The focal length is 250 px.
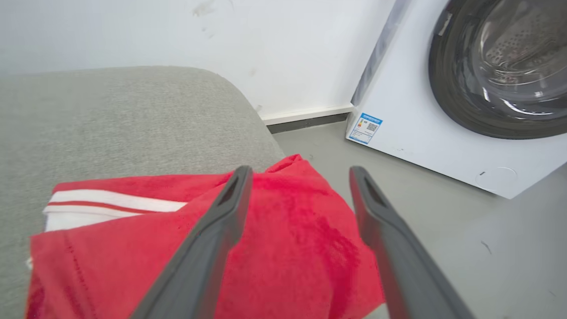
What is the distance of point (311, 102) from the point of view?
2.597ft

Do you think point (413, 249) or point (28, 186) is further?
point (28, 186)

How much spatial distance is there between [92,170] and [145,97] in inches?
4.54

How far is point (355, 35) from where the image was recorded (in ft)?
2.207

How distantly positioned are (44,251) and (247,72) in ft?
1.820

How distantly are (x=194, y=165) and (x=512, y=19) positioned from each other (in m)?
0.706

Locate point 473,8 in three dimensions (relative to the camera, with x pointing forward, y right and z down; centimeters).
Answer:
(48.7, 41.1, -32.7)

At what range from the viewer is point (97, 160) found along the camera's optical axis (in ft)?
0.673

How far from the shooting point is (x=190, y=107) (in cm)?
29.0

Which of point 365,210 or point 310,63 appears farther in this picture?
point 310,63

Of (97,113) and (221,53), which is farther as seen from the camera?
(221,53)

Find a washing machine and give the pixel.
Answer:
[427,131]

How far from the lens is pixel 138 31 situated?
0.450 metres

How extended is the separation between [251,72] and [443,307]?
625mm

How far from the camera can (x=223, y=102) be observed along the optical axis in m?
0.323

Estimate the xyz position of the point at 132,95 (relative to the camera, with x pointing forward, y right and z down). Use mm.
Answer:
(279, -170, -72)

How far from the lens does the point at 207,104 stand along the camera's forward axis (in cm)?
30.7

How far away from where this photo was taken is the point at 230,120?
11.70 inches
